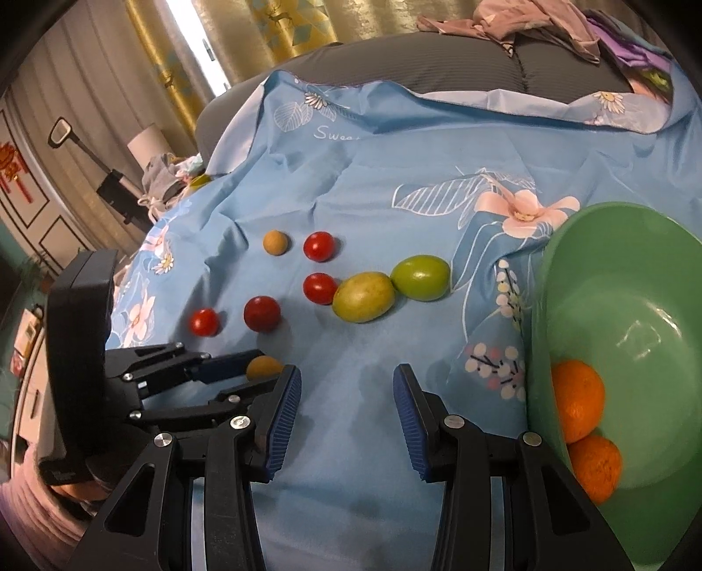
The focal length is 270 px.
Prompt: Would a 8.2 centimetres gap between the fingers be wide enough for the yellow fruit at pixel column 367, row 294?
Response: yes

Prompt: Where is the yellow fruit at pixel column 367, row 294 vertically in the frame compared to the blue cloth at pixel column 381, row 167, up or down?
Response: down

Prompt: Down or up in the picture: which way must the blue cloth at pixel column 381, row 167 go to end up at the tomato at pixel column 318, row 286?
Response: down

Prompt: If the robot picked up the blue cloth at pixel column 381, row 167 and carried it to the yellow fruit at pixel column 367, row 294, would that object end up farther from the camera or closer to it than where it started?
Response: closer

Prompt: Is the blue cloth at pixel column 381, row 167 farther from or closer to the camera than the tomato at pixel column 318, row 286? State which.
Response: farther

